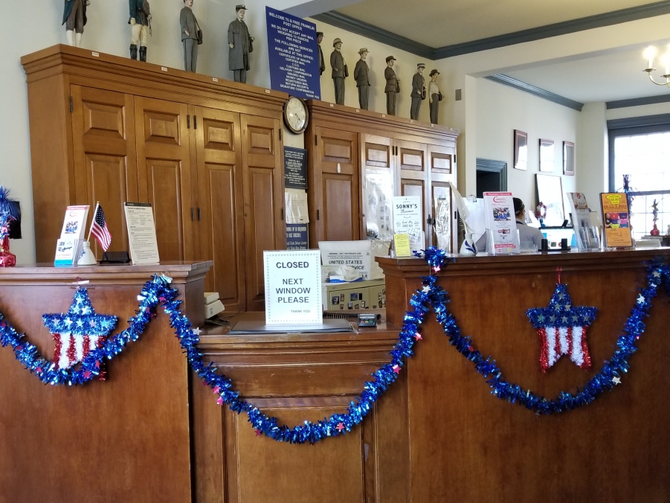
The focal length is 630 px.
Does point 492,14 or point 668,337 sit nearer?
point 668,337

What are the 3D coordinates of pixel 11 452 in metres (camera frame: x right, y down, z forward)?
(-1.14, 0.71, 2.17)

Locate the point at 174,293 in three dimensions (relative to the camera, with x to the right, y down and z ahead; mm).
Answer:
(-525, 137, 2051)

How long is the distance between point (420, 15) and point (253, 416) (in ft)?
16.6

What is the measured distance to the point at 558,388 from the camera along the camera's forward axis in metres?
2.25

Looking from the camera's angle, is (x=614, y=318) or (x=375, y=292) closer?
(x=614, y=318)

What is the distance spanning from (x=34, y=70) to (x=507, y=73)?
20.1ft

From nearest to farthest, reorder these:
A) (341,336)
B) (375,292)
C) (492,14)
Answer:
1. (341,336)
2. (375,292)
3. (492,14)

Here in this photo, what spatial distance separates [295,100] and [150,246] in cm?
300

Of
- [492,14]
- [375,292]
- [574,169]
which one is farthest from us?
[574,169]

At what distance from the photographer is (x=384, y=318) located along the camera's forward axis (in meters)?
2.55

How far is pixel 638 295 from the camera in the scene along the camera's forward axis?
7.72ft

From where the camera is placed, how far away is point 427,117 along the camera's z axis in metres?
7.09

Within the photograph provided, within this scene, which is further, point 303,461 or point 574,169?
point 574,169

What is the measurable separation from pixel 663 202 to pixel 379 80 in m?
6.25

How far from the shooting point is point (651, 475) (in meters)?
2.40

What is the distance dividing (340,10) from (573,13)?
2.26 meters

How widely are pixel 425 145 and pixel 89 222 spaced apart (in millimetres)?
3831

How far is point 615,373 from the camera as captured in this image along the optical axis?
229 cm

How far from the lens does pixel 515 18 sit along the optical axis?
20.7 ft

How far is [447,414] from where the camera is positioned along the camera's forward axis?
6.99 feet

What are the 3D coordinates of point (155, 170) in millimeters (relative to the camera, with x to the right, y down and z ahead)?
(-1119, -503, 3939)

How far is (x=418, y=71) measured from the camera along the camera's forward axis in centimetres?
675
